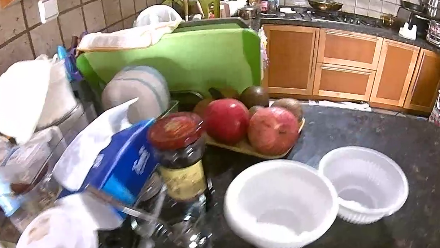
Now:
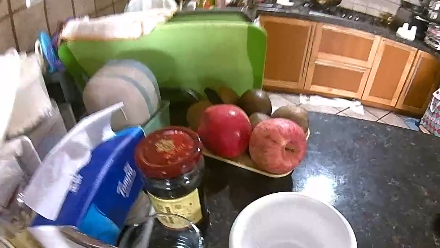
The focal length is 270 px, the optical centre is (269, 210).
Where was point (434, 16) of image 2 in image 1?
[433, 13]
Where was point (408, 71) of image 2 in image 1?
[412, 70]
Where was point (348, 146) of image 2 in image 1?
[341, 133]
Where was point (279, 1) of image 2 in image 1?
[282, 10]
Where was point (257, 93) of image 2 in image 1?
[256, 90]
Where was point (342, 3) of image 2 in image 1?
[343, 7]
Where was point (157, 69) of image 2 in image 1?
[166, 73]
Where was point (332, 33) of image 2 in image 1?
[336, 37]
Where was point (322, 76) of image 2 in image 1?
[329, 80]
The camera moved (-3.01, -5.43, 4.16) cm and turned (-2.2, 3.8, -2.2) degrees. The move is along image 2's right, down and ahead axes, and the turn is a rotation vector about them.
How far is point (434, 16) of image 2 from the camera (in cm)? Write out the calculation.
Same point in image 1: (433, 13)
Lens distortion: too large to triangulate
Estimated depth ≈ 193.3 cm
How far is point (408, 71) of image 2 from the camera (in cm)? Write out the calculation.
Same point in image 1: (412, 70)
Lens distortion: too large to triangulate
Estimated depth ≈ 225.6 cm
